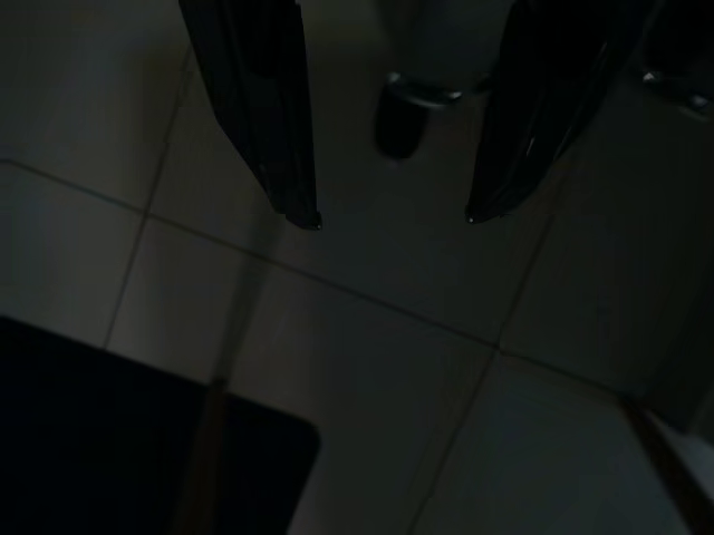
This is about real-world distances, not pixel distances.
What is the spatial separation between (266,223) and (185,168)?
146 millimetres

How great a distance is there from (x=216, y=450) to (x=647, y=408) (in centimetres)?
71.5

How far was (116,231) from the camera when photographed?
2.253 feet

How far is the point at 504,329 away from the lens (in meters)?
0.734

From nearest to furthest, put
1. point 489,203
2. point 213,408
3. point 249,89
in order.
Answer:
point 249,89, point 489,203, point 213,408

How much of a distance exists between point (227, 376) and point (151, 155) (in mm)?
371

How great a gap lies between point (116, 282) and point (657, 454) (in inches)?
33.74

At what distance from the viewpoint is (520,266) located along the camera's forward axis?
71.4cm

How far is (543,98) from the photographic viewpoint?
7.3cm

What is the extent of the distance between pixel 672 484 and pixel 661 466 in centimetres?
3.7

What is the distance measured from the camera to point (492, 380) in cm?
75.3

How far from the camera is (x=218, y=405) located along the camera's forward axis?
0.680 meters

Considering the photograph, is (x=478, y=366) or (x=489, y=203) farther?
(x=478, y=366)

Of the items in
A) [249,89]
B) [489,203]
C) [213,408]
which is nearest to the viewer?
[249,89]

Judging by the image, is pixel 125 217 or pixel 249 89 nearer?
pixel 249 89

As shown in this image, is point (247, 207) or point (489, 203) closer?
point (489, 203)

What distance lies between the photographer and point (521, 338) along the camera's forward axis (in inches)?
29.09

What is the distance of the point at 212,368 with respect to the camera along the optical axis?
0.733m

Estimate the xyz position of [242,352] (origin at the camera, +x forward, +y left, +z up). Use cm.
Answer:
(72.9, 19.2, -12.9)

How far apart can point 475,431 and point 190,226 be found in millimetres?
593

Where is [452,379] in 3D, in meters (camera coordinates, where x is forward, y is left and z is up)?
(0.751, -0.159, -0.178)

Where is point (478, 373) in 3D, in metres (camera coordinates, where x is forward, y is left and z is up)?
(0.750, -0.203, -0.169)

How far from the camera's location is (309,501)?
31.37 inches
